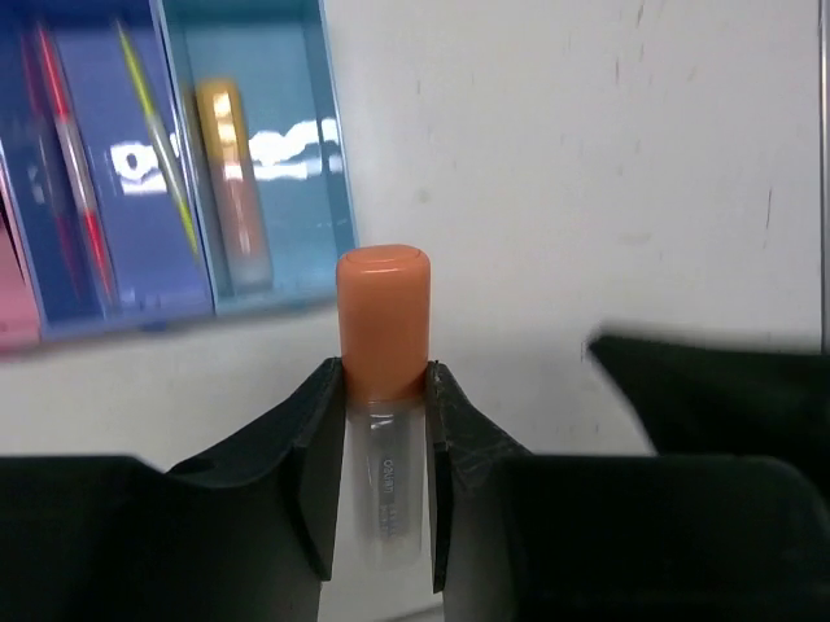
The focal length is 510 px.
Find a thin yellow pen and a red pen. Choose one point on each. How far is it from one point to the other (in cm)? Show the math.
Thin yellow pen: pixel (162, 148), depth ≈ 28.9 cm
Red pen: pixel (65, 122), depth ≈ 27.0 cm
Offset in the image plane ≈ 4.4 cm
Depth offset = 28.9 - 27.0 = 1.9 cm
Total distance = √(offset in the image plane² + depth offset²) = √(4.4² + 1.9²) = 4.8 cm
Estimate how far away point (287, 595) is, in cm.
7.8
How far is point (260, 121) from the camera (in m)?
0.30
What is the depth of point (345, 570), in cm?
35.2
